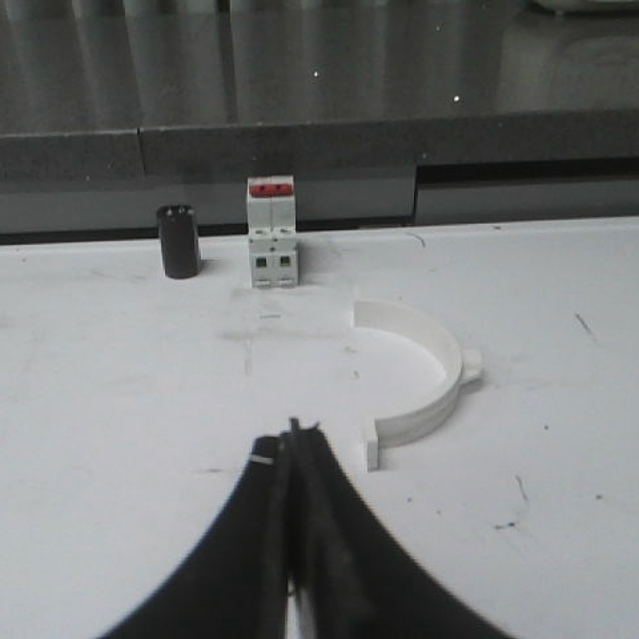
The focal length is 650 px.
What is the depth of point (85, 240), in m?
0.585
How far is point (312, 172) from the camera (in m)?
0.542
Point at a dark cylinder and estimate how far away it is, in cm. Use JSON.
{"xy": [176, 218], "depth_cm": 48.5}
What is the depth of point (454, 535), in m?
0.298
